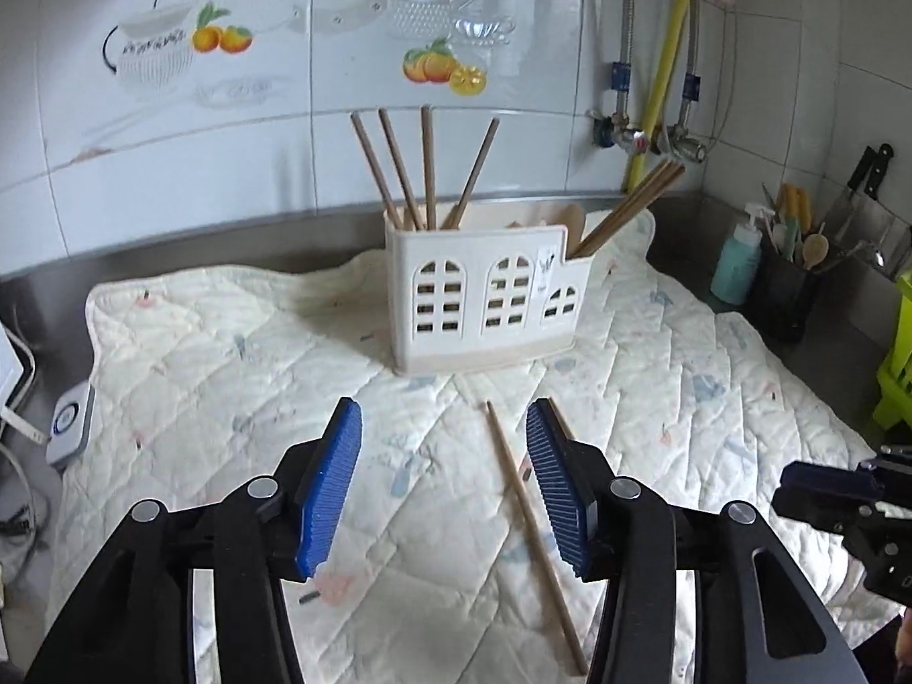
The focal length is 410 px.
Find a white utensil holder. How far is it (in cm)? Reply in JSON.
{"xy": [482, 294], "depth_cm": 35.3}
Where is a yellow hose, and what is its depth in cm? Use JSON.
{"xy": [668, 52], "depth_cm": 42.5}
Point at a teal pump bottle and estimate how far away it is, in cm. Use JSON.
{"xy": [739, 258], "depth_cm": 50.5}
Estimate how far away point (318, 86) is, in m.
0.377
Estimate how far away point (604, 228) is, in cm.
36.6
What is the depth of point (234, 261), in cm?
41.1
